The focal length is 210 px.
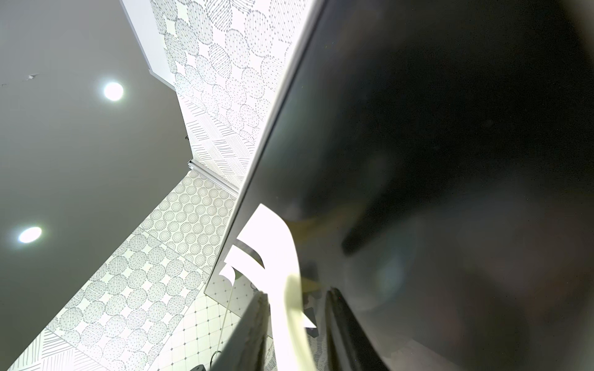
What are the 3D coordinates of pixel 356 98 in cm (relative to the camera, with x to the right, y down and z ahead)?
(1.3, -1.7, 4.4)

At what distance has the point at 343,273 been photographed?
0.097 meters

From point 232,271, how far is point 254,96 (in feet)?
1.295

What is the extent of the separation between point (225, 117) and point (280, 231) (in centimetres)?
58.5

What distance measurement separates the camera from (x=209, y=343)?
770 mm

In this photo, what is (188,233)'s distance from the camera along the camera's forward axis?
0.885 m

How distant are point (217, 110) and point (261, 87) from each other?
21.5 centimetres

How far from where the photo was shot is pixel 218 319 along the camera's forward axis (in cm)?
80.4

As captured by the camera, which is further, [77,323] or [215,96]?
[77,323]

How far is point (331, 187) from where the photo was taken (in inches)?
2.55

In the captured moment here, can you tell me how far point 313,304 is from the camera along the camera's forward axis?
0.142m

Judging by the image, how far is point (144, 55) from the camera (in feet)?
2.554

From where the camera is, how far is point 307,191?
0.235 feet

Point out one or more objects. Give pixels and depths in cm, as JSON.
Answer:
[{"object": "curled sticky note", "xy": [273, 244], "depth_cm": 10.8}]

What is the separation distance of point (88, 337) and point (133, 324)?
4.93 inches

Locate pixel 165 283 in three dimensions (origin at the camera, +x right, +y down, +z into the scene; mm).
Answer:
(-494, 364, 799)

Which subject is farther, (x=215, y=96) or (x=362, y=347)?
(x=215, y=96)

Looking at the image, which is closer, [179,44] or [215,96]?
[179,44]
